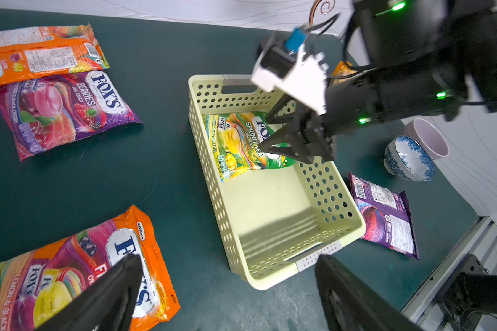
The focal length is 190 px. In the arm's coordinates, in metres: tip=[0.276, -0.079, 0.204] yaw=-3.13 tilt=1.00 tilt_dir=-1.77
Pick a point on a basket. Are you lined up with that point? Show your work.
Basket: at (288, 215)
Going straight down, the gripper lands at: (186, 267)
Error right in the image ~ 0.172 m
Error up in the image ~ 0.075 m
Image right, in the arm's axes = (cos(yaw), sin(yaw)) = (cos(-3.13), sin(-3.13)) = (-1.000, -0.012)
Image up, in the arm's axes = (-sin(yaw), cos(yaw)) = (0.012, -1.000)
Move = error right * image right + error up * image up = 0.172 * (-1.000, -0.012) + 0.075 * (0.012, -1.000) = (-0.171, -0.077) m
New position = tip + move = (0.276, -0.079) + (-0.171, -0.077) = (0.105, -0.156) m
Distance to move = sqrt((-0.171)**2 + (-0.077)**2) = 0.188 m
Lined up (within 0.02 m)? 0.188 >= 0.02, so no
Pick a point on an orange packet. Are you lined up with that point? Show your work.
Orange packet: at (36, 52)
Going straight down, the gripper lands at: (186, 267)
Error right in the image ~ -0.265 m
Error up in the image ~ 0.277 m
Image right, in the arm's axes = (cos(yaw), sin(yaw)) = (cos(-3.13), sin(-3.13)) = (-1.000, -0.012)
Image up, in the arm's axes = (-sin(yaw), cos(yaw)) = (0.012, -1.000)
Move = error right * image right + error up * image up = -0.265 * (-1.000, -0.012) + 0.277 * (0.012, -1.000) = (0.268, -0.274) m
New position = tip + move = (0.276, -0.079) + (0.268, -0.274) = (0.544, -0.353) m
Distance to move = sqrt(0.268**2 + (-0.274)**2) = 0.383 m
Lined up (within 0.02 m)? 0.383 >= 0.02, so no
